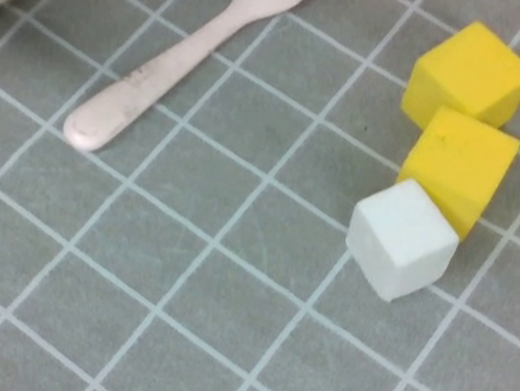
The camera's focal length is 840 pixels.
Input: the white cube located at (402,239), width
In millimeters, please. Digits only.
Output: 41
